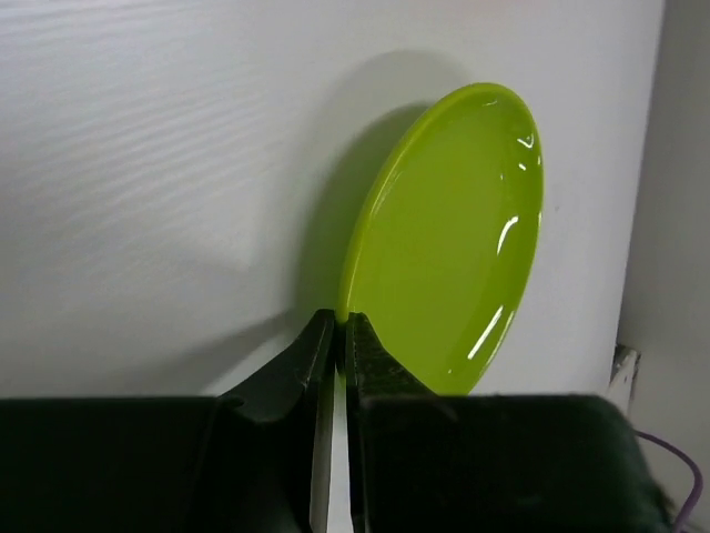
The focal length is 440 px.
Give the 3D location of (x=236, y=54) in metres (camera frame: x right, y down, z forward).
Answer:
(-0.032, -0.057, 0.114)

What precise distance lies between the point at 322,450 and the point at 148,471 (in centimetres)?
7.3

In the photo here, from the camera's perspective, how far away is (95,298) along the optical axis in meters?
0.104

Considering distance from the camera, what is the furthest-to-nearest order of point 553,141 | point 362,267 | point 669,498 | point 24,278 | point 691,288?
point 669,498 → point 691,288 → point 553,141 → point 362,267 → point 24,278

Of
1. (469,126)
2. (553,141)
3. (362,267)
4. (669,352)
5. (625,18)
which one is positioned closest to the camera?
(362,267)

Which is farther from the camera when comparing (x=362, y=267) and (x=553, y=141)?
(x=553, y=141)

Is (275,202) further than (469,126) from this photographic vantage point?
No

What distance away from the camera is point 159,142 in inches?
4.15

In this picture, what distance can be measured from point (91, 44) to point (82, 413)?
0.091 metres

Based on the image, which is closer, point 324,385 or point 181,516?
point 181,516

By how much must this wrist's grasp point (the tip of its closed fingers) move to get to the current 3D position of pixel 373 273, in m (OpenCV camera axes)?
(0.011, -0.016, 0.008)

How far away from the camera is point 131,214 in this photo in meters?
0.105

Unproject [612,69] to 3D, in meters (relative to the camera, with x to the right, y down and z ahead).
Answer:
(0.178, -0.142, 0.300)

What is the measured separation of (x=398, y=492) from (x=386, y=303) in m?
0.139

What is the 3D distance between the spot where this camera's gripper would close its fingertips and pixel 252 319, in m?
0.030

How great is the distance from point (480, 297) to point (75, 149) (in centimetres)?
18.5

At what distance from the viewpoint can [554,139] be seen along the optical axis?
259 millimetres

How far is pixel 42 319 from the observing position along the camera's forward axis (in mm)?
97

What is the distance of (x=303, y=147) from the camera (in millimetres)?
135

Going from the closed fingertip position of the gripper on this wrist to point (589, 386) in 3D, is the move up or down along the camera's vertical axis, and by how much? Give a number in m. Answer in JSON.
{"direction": "down", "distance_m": 0.107}

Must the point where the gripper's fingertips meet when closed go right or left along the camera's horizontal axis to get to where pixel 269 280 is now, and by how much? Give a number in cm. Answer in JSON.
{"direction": "left", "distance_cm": 2.3}

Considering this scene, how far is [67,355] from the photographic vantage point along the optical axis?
0.336 ft

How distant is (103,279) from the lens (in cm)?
10.4

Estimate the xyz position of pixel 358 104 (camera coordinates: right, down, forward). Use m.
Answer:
(0.000, -0.057, 0.147)

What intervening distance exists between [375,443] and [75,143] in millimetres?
97

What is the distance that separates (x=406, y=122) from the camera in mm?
165

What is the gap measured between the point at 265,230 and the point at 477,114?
10.3 centimetres
